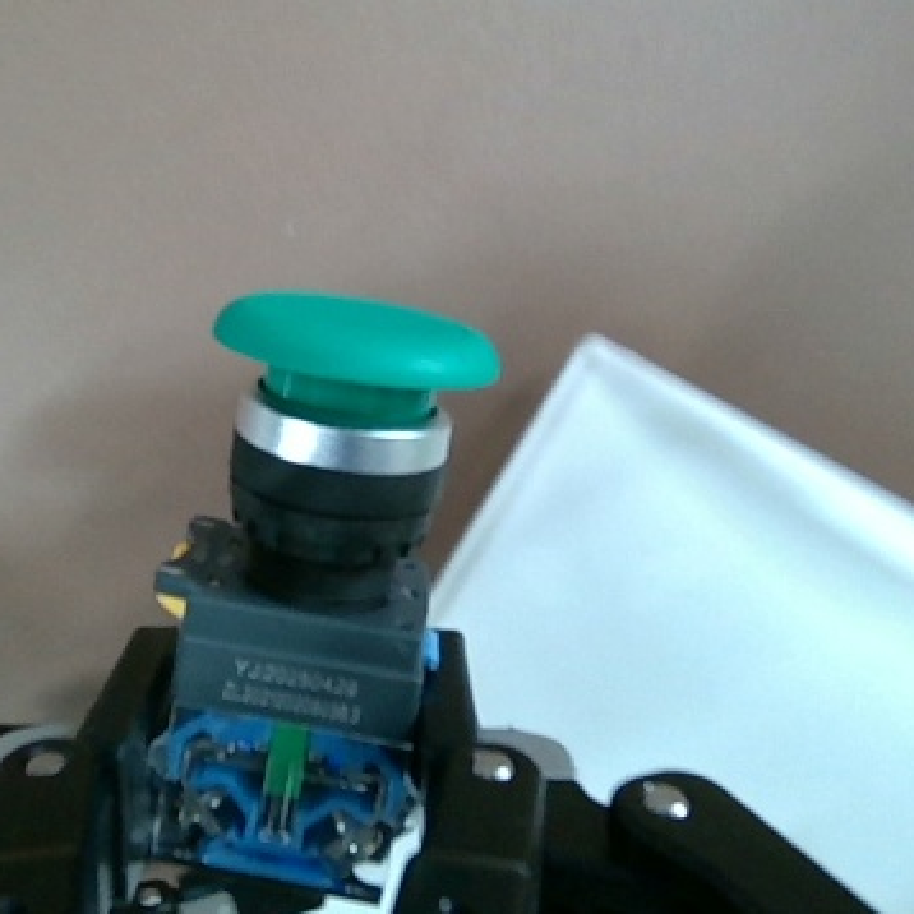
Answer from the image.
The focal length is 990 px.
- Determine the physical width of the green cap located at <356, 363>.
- About 1.8 cm across.
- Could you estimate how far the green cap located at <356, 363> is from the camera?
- I'd say 12.8 cm.
